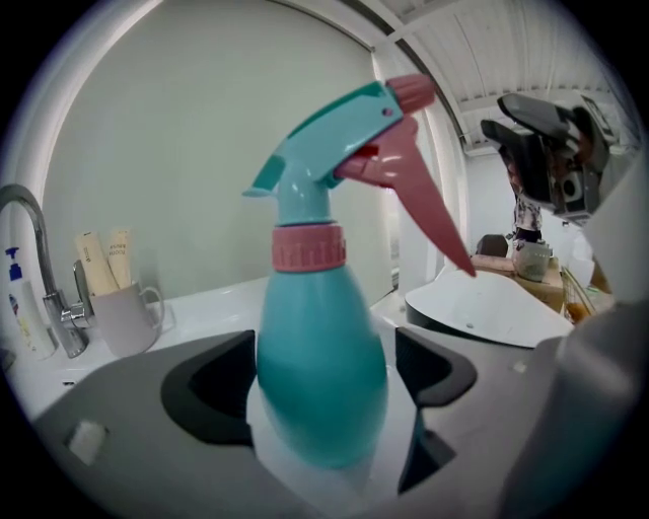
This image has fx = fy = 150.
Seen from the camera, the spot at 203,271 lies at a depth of 13.3 inches.
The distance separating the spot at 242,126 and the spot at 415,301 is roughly 37.5 inches.
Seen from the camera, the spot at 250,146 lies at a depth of 14.5 inches.
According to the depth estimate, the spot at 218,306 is 9.9 inches from the camera.
